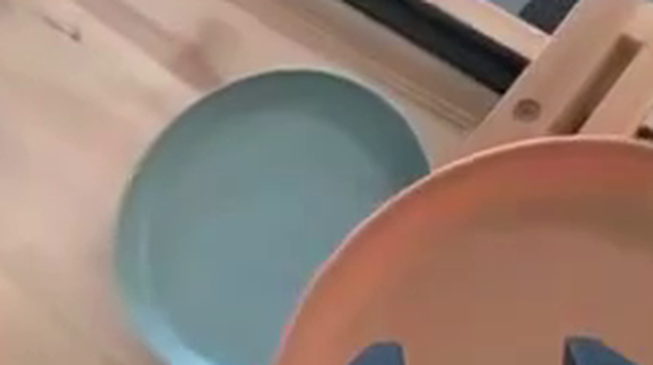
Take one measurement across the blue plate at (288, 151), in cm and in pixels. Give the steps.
Actual size: about 18.3 cm
Edge pixels: (149, 344), (348, 81)
Size in pixels = sqrt((348 - 149)^2 + (344 - 81)^2) = 330 px
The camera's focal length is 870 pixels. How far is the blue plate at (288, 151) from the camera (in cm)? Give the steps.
Distance from the camera = focal length * actual size / size in pixels = 870 * 18.3 / 330 = 48.2 cm
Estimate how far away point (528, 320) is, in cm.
27.5
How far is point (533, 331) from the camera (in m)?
0.273
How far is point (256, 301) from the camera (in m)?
0.481
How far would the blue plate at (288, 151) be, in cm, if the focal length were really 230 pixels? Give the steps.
Distance from the camera = focal length * actual size / size in pixels = 230 * 18.3 / 330 = 12.8 cm
